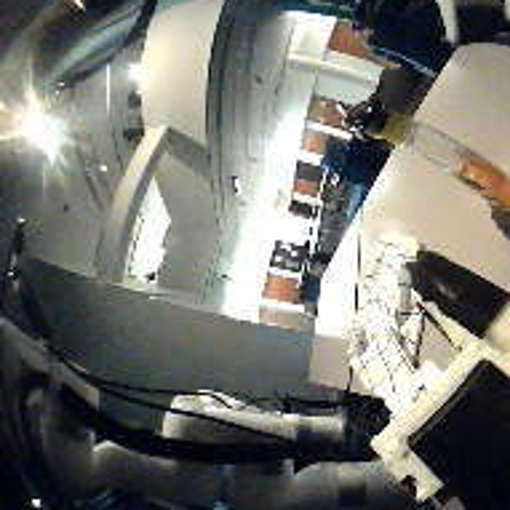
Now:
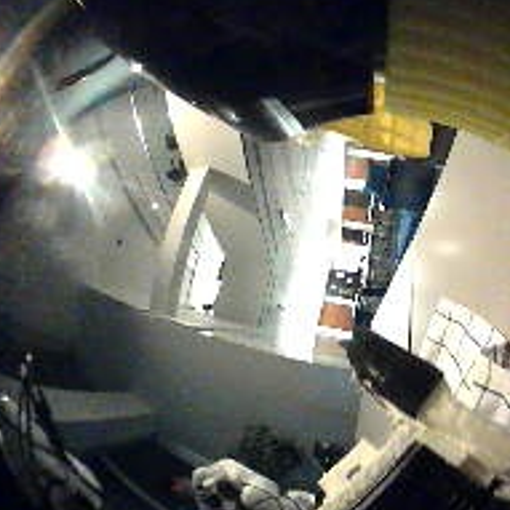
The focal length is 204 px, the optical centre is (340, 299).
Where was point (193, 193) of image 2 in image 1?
[148, 153]
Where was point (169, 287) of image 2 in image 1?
[115, 251]
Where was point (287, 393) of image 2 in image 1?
[237, 356]
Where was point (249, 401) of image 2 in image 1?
[200, 366]
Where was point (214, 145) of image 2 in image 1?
[176, 104]
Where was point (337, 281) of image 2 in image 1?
[283, 253]
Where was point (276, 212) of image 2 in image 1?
[228, 178]
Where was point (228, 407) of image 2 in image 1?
[178, 374]
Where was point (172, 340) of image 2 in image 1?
[117, 305]
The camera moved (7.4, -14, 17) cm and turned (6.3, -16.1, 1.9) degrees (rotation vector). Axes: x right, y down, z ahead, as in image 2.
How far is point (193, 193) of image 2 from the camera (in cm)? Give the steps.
In image 1: (148, 153)
Lens distortion: too large to triangulate
Depth by eye ~ 284.0 cm
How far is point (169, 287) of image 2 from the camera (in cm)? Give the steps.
In image 1: (115, 251)
Lens distortion: too large to triangulate
Depth by eye ~ 260.1 cm
